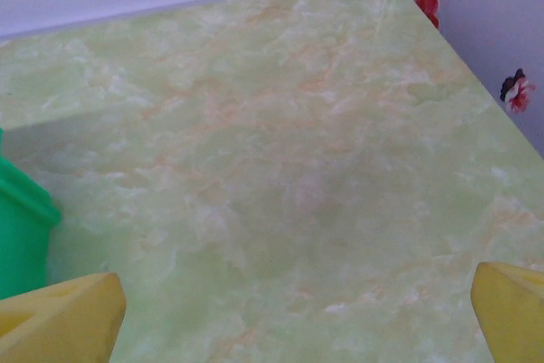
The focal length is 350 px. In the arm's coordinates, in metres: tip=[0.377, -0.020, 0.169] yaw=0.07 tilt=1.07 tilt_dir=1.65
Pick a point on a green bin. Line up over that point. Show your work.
Green bin: pixel (29, 214)
Where the gripper would land: (300, 352)
Gap right in the image ≈ -0.182 m
Gap up in the image ≈ 0.080 m
Image right, in the arm's axes = (cos(yaw), sin(yaw)) = (cos(0.07), sin(0.07)) = (0.998, 0.070)
Image up, in the arm's axes = (-sin(yaw), cos(yaw)) = (-0.070, 0.998)
Move = gap right · image right + gap up · image up = -0.182 · (0.998, 0.070) + 0.080 · (-0.070, 0.998) = (-0.187, 0.067) m
Target = tip + move = (0.377, -0.020) + (-0.187, 0.067) = (0.190, 0.047) m
Distance to move = √((-0.187)² + 0.067²) = 0.199 m
Already lined up (within 0.02 m)? 0.199 ≥ 0.02, so no
